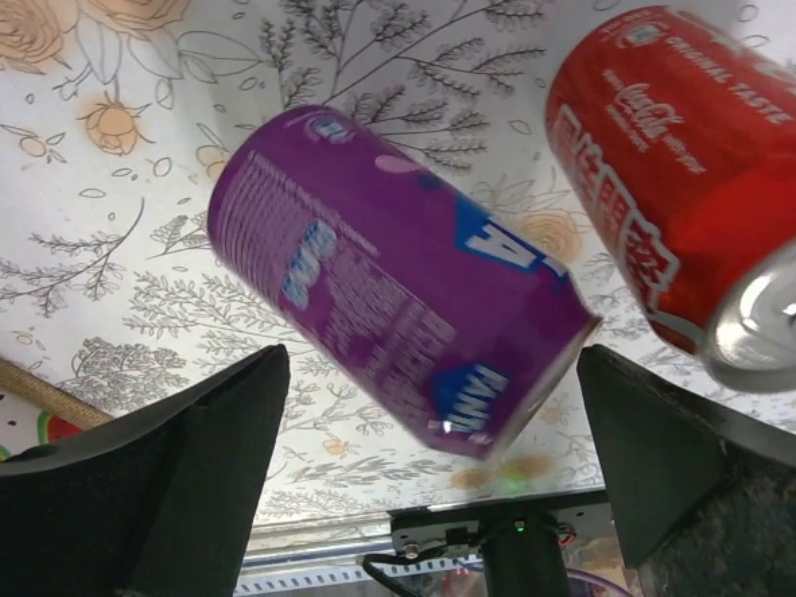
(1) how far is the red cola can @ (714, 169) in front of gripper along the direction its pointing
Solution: 0.6 cm
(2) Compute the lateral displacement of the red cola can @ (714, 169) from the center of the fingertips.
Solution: right: 5.9 cm
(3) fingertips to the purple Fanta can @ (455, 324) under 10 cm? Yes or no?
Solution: yes
